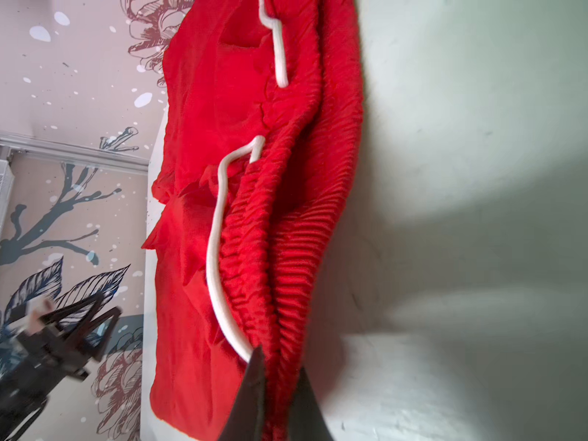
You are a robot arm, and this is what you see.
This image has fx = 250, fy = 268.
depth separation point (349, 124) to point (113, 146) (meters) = 0.61
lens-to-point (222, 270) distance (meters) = 0.12
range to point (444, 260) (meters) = 0.09
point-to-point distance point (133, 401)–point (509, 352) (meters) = 0.86
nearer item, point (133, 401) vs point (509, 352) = point (509, 352)
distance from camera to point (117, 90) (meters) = 0.57
